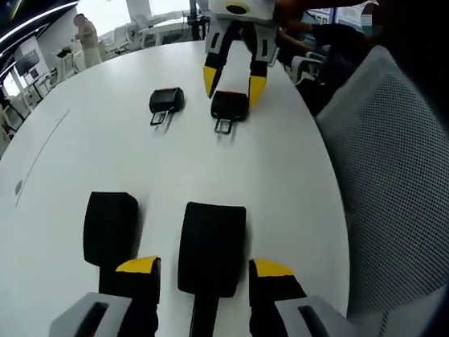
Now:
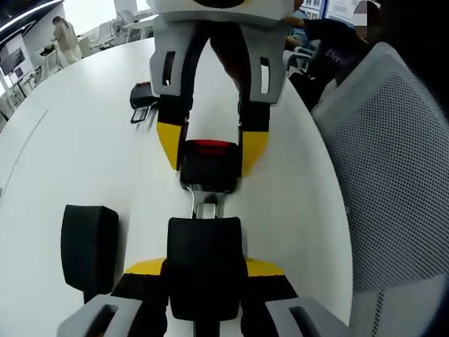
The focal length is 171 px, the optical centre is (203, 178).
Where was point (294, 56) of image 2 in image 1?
[305, 62]
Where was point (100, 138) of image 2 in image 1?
[122, 138]
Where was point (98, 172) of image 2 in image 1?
[120, 167]
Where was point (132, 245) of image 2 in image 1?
[148, 229]
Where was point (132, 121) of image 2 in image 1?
[152, 123]
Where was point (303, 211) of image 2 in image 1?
[301, 205]
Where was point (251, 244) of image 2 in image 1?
[253, 231]
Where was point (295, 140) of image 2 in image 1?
[298, 142]
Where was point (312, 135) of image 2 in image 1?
[314, 138]
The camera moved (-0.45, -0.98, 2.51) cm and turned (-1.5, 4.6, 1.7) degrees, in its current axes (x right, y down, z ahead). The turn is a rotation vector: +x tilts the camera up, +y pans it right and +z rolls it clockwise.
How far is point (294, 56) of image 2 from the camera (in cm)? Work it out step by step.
Match in image 1: (305, 62)
Lens distortion: too large to triangulate
Depth by eye ≈ 68.6 cm
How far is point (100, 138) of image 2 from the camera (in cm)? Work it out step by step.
Match in image 1: (122, 138)
Lens distortion: too large to triangulate
Depth by eye ≈ 20.0 cm
